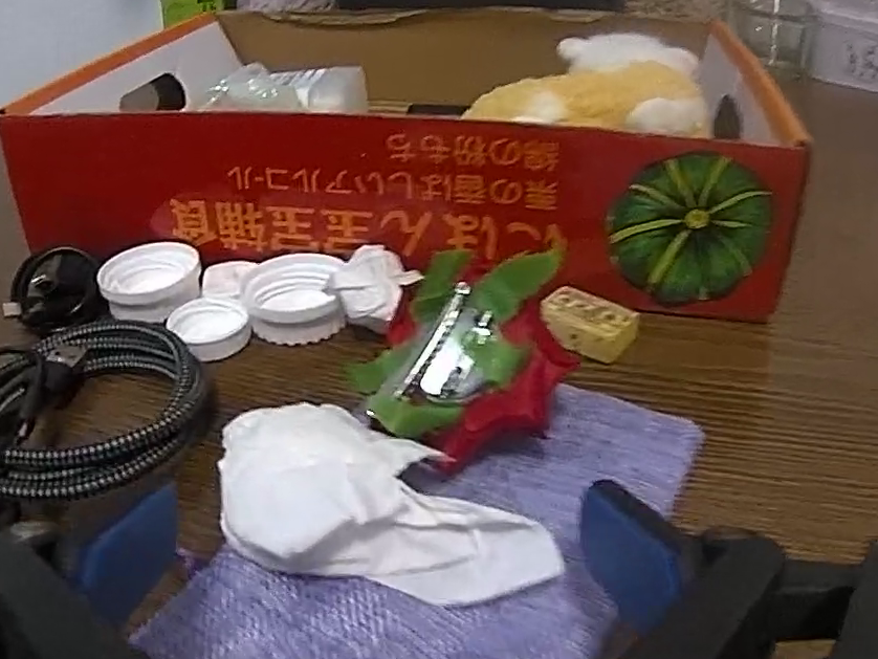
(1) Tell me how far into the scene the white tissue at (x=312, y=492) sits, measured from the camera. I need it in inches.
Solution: ~6.6 inches
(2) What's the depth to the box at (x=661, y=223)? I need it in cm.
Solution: ~25.5 centimetres
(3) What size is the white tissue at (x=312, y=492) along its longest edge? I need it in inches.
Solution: ~3.2 inches
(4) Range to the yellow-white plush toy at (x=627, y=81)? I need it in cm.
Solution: ~27.3 centimetres
